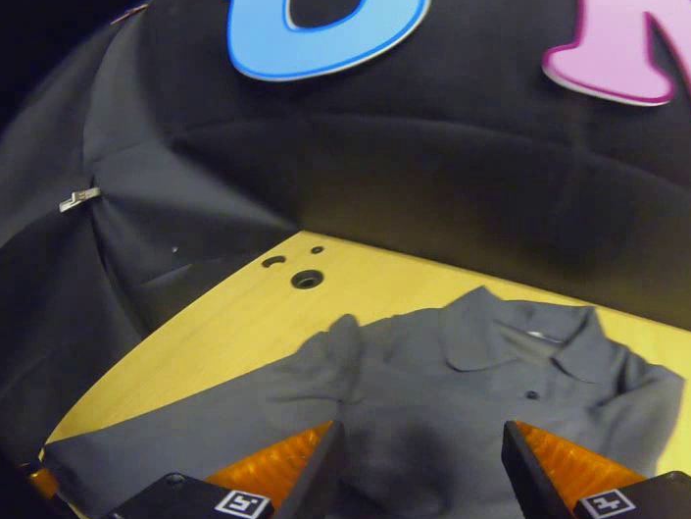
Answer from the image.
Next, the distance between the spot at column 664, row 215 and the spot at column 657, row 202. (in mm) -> 22 mm
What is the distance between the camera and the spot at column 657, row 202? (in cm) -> Around 20.4 cm.
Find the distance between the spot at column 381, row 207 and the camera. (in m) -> 0.451 m.
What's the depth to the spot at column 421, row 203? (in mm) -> Roughly 403 mm.
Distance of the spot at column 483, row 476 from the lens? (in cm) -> The depth is 18.1 cm.
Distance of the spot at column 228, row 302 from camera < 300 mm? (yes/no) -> no
